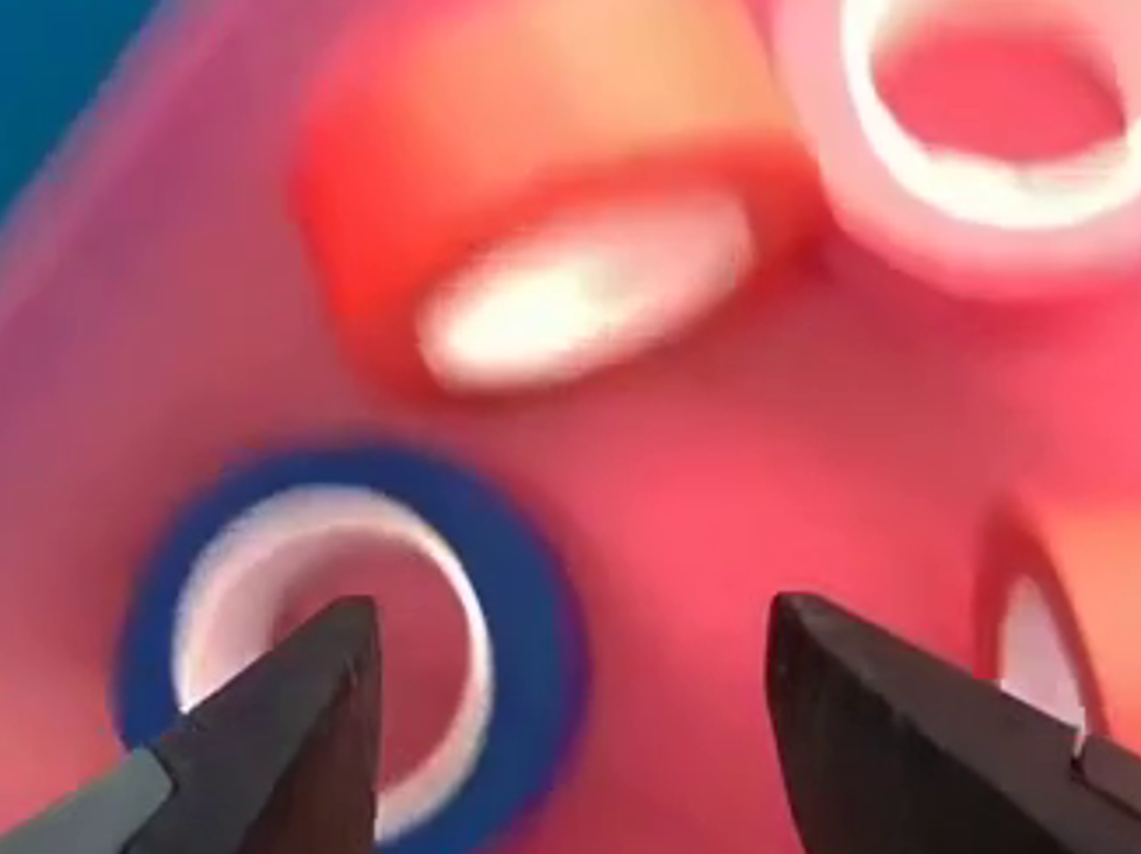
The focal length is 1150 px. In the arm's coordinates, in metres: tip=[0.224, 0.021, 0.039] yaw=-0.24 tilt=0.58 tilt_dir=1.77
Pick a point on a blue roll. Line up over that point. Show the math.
Blue roll: at (530, 666)
Where the gripper would land: (677, 657)
Error right in the picture ≈ -0.017 m
Error up in the picture ≈ -0.001 m
Picture right, in the arm's axes = (cos(yaw), sin(yaw)) = (cos(-0.24), sin(-0.24)) = (0.971, -0.238)
Picture up, in the arm's axes = (-sin(yaw), cos(yaw)) = (0.238, 0.971)
Move = error right × picture right + error up × picture up = -0.017 × (0.971, -0.238) + (-0.001) × (0.238, 0.971) = (-0.017, 0.003) m
New position = tip + move = (0.224, 0.021) + (-0.017, 0.003) = (0.207, 0.024) m
Distance to move = √((-0.017)² + 0.003²) = 0.017 m
Lined up before the move (within 0.02 m)? 0.017 < 0.02, so yes
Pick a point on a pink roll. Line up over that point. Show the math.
Pink roll: at (1023, 43)
Where the gripper would land: (677, 657)
Error right in the picture ≈ 0.052 m
Error up in the picture ≈ 0.087 m
Picture right, in the arm's axes = (cos(yaw), sin(yaw)) = (cos(-0.24), sin(-0.24)) = (0.971, -0.238)
Picture up, in the arm's axes = (-sin(yaw), cos(yaw)) = (0.238, 0.971)
Move = error right × picture right + error up × picture up = 0.052 × (0.971, -0.238) + 0.087 × (0.238, 0.971) = (0.071, 0.072) m
New position = tip + move = (0.224, 0.021) + (0.071, 0.072) = (0.295, 0.093) m
Distance to move = √(0.071² + 0.072²) = 0.101 m
Lined up before the move (within 0.02 m)? 0.101 ≥ 0.02, so no
